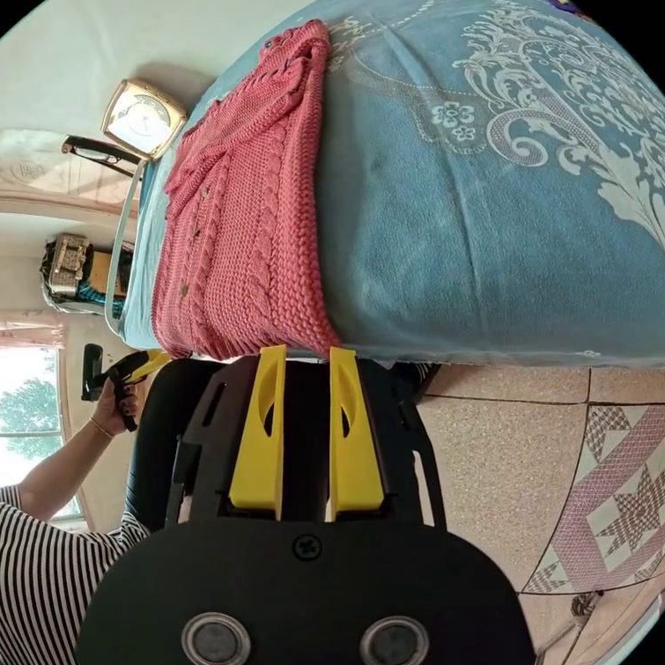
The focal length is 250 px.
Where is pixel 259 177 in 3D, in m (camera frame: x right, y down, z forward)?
(-0.090, -0.205, 0.281)

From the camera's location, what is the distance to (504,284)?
130mm

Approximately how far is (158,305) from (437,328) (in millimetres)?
553

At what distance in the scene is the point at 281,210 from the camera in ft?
0.764

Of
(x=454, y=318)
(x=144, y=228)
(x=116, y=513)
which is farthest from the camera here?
(x=116, y=513)

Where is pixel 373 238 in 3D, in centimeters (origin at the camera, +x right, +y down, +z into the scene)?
(3.3, -7.3, 18.4)

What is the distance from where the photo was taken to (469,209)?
140 millimetres

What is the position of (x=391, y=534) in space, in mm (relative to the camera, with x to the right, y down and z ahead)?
(15, 45, 44)

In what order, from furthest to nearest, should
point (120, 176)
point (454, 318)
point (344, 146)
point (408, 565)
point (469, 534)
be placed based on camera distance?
1. point (120, 176)
2. point (469, 534)
3. point (344, 146)
4. point (454, 318)
5. point (408, 565)

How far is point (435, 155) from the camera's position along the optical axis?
0.515 ft

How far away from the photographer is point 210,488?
0.054 meters

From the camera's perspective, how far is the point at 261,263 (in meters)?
0.239

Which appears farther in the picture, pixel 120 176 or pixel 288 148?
pixel 120 176

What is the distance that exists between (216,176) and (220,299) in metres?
0.266

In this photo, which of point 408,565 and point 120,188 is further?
point 120,188

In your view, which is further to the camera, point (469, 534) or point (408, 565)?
point (469, 534)

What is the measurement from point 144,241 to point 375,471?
1033 millimetres

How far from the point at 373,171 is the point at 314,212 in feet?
0.214

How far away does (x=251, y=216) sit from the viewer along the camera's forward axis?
0.276 m

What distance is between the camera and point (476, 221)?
13.7cm

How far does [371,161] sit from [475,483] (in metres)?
0.773

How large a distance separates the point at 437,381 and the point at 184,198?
78.8cm

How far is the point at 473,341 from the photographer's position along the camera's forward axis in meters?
0.175
